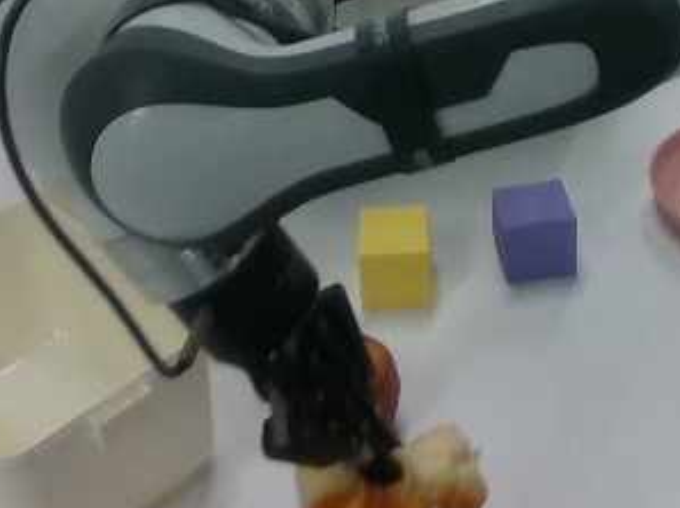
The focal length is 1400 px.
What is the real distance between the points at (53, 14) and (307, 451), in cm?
27.2
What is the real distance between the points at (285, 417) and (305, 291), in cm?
6.6
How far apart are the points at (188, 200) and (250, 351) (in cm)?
18.9
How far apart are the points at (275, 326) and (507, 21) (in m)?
0.259
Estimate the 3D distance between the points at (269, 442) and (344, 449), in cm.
4.6
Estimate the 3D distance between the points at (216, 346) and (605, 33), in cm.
30.3
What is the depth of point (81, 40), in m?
0.660
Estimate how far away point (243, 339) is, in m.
0.728
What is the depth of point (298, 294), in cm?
73.4
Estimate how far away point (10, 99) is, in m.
0.664
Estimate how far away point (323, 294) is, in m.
0.820
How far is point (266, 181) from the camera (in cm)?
56.8
